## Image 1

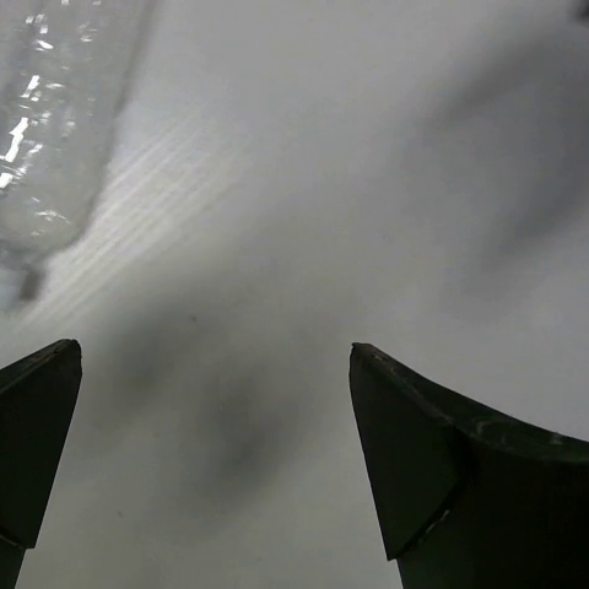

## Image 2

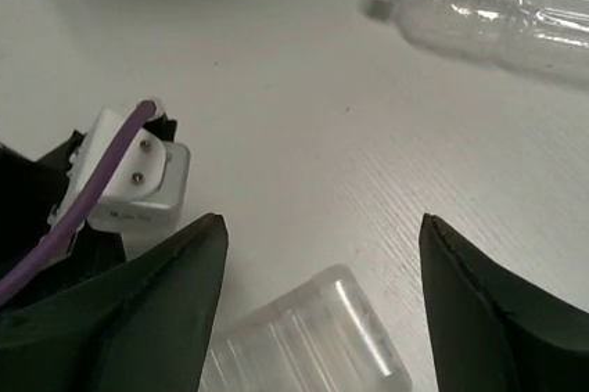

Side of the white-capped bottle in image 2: right.
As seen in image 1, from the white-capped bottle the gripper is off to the right.
